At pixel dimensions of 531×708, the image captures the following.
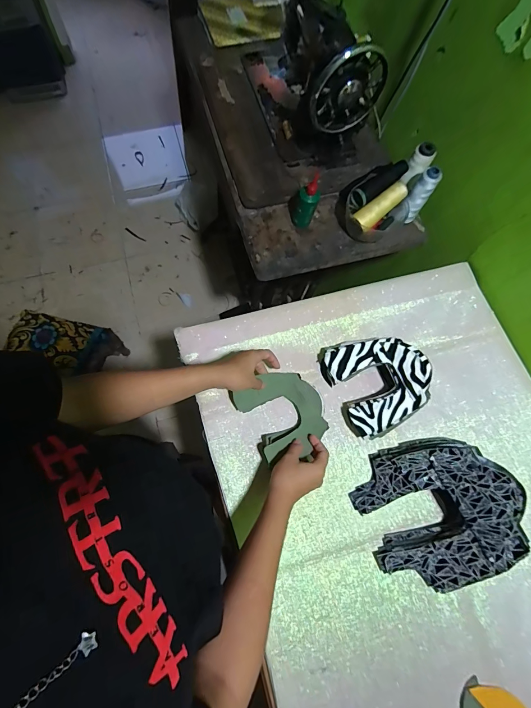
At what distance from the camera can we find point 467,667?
484 millimetres

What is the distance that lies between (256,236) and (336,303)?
229mm

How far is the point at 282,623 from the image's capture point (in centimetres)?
46.6

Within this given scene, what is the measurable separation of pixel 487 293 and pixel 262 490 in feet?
1.91

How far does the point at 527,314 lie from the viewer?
0.65 m

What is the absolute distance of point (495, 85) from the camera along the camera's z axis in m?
0.62

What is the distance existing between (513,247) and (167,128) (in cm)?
182.4

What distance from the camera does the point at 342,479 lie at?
55.1cm

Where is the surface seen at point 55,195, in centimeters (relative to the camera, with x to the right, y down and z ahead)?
(-109.2, -80.9, 154.5)

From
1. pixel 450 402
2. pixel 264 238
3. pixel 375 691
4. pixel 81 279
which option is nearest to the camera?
pixel 375 691

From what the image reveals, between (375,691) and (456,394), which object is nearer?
(375,691)

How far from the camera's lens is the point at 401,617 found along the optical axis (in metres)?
0.49

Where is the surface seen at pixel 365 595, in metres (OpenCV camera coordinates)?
(0.146, 0.372, 0.500)

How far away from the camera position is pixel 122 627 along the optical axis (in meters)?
0.16

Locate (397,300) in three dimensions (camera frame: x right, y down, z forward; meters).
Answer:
(0.247, -0.102, 0.677)

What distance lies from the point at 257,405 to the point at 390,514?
274 mm

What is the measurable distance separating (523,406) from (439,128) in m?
0.57

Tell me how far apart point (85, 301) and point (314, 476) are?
133.7 centimetres

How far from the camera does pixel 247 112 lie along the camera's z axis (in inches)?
32.00

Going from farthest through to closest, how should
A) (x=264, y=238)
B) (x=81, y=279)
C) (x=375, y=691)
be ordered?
(x=81, y=279) > (x=264, y=238) > (x=375, y=691)

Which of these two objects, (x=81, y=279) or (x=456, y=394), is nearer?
(x=456, y=394)

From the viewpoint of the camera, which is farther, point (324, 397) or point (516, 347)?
point (516, 347)

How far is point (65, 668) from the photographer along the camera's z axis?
130mm
